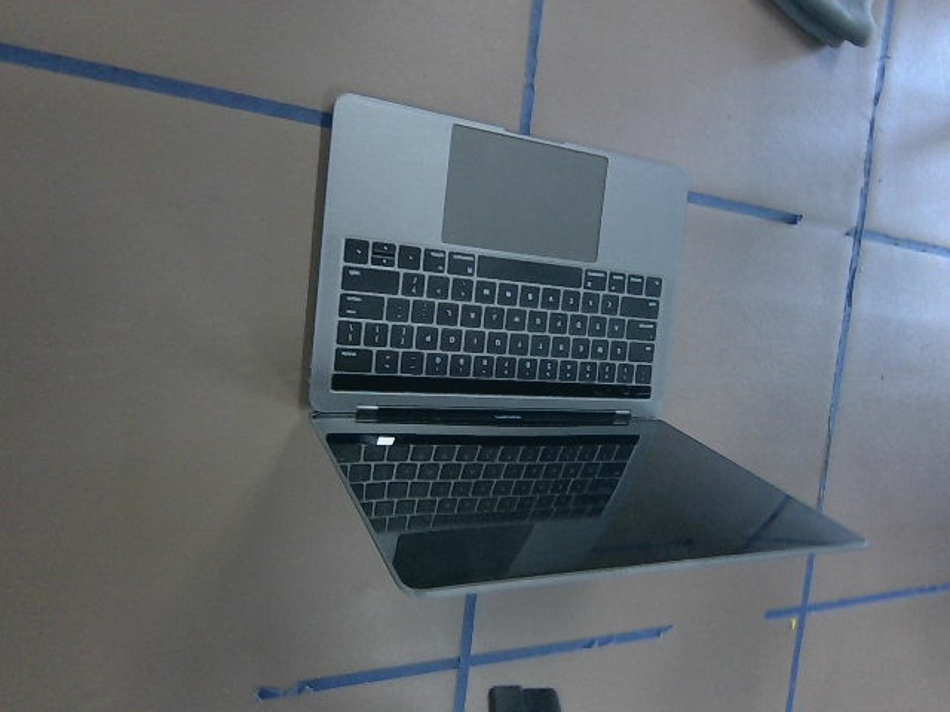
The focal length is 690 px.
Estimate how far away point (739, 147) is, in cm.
61.7
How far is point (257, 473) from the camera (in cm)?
46.1
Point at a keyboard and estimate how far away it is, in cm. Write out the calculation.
Location: (434, 319)
Endpoints: (491, 393), (503, 259)
Size in the image = √((503 − 491)² + (393 − 259)²) = 135 px
Real size ≈ 10.1 cm
Depth = focal length × real size / size in the image = 690 × 10.1 / 135 = 51.6 cm
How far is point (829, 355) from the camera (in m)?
0.698
